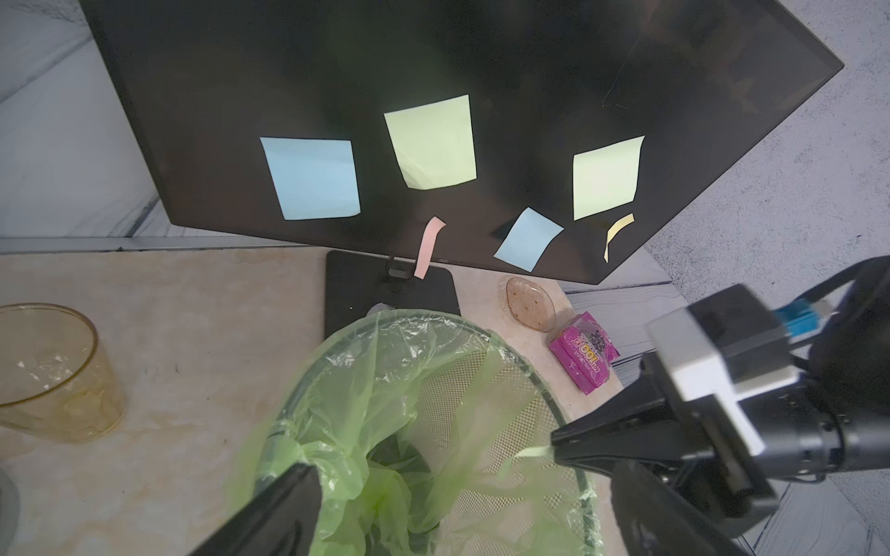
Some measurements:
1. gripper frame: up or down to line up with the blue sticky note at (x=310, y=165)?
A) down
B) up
B)
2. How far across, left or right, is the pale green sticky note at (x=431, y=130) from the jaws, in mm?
18 mm left
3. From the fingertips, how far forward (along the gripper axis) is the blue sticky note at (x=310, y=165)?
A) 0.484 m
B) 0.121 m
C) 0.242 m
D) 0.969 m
C)
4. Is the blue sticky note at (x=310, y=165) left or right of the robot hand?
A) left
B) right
A)
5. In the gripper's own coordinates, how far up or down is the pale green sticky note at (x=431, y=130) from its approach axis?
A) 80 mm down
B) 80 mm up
B)
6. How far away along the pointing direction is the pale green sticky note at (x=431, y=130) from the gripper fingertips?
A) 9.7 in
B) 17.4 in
A)
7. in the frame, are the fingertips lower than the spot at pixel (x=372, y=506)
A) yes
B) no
B)
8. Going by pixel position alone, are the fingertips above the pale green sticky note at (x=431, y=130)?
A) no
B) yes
A)
